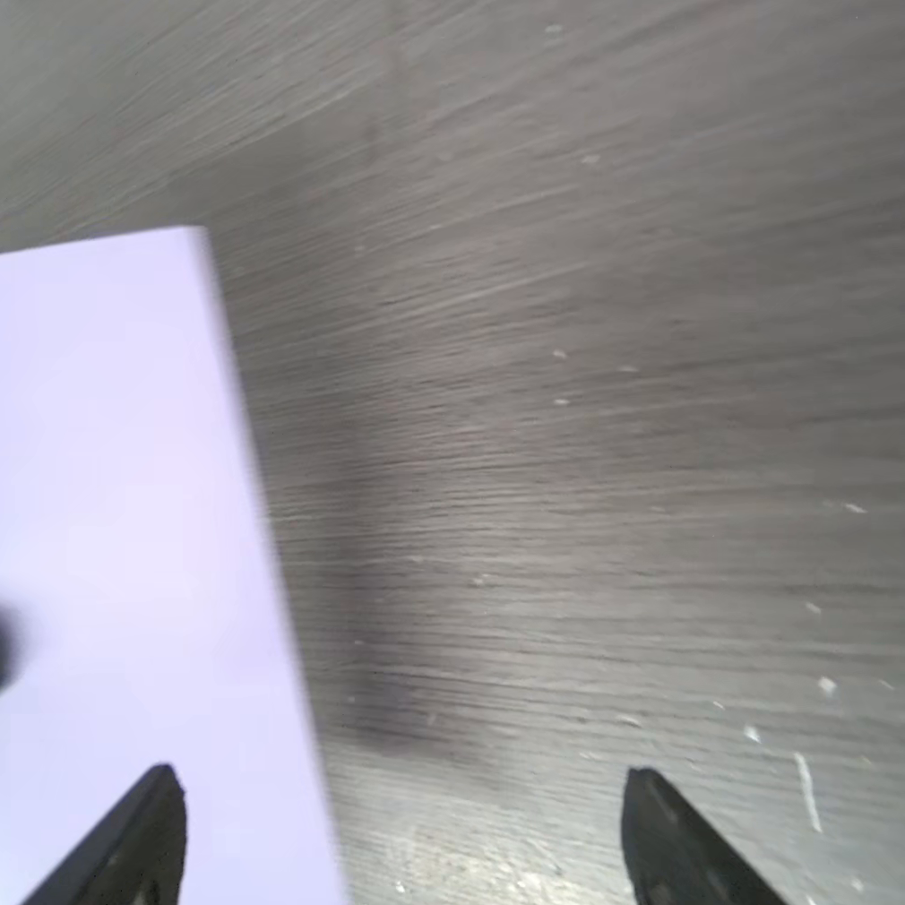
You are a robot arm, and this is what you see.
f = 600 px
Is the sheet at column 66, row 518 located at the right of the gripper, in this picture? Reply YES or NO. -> NO.
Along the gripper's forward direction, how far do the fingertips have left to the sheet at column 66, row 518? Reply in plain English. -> The along-axis distance from the fingertips to the sheet at column 66, row 518 works out to 8.8 centimetres.
